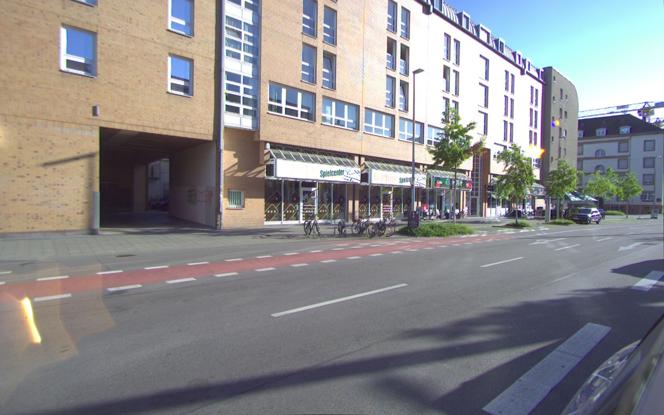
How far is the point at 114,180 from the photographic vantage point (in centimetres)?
2858

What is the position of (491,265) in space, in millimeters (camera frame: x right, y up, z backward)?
(4099, -1501, -8597)

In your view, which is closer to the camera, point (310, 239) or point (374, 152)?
point (310, 239)

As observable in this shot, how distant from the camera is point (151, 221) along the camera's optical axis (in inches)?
743

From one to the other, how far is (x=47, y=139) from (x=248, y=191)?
8939 mm

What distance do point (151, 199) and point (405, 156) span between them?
25734 millimetres

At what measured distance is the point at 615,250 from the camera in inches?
463

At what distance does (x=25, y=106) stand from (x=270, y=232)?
10.4 metres

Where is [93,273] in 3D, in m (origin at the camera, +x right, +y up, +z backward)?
(-5.07, -1.46, -7.44)

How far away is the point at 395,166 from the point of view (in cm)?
2692

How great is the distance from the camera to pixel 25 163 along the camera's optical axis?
12.6 meters

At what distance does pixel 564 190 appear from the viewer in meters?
32.8

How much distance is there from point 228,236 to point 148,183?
25.6m

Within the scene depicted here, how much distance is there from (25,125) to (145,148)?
28.2 ft

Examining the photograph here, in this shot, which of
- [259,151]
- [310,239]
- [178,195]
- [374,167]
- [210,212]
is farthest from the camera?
[374,167]

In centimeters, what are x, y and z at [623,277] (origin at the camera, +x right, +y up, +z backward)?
(628, -150, -730)

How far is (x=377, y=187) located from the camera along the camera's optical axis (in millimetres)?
26606

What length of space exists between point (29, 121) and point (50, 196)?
2.72 metres

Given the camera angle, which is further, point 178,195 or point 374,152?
point 374,152

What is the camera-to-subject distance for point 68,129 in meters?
13.4

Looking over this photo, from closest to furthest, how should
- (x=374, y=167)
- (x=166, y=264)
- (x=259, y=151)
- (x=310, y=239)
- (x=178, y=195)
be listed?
1. (x=166, y=264)
2. (x=310, y=239)
3. (x=259, y=151)
4. (x=178, y=195)
5. (x=374, y=167)

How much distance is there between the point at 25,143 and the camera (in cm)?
1262

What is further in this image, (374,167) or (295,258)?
(374,167)
